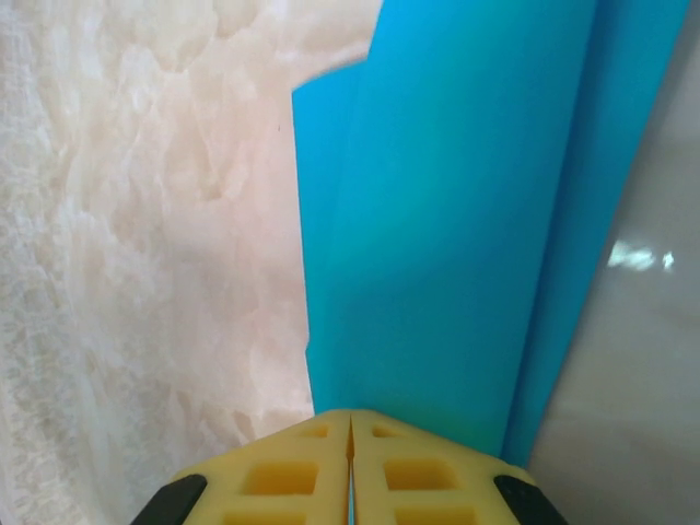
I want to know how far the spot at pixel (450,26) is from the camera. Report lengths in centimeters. 7.0 cm
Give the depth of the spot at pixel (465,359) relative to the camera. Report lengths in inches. 3.0 in
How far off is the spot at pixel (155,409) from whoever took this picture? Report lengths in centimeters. 16.9 cm
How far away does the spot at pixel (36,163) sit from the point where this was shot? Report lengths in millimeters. 246 mm
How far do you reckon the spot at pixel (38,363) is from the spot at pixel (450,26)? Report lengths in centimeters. 32.7 cm
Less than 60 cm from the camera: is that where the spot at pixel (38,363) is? Yes
